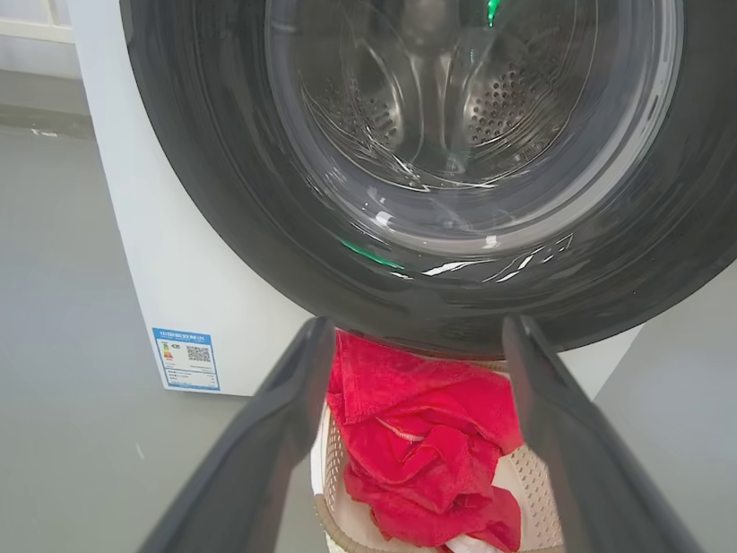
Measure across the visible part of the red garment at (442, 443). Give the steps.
True size ≈ 20.0 cm
Endpoints: (342, 437), (516, 448)
Size in the image = √((516 - 342)² + (448 - 437)²) = 174 px
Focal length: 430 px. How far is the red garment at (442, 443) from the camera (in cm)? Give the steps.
Distance = focal length × true size / size in the image = 430 × 20.0 / 174 = 49.4 cm
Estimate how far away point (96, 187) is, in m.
0.812
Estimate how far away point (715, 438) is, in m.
0.791
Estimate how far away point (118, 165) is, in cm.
37.5
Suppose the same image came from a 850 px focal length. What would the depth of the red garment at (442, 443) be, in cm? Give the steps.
Distance = focal length × true size / size in the image = 850 × 20.0 / 174 = 97.7 cm
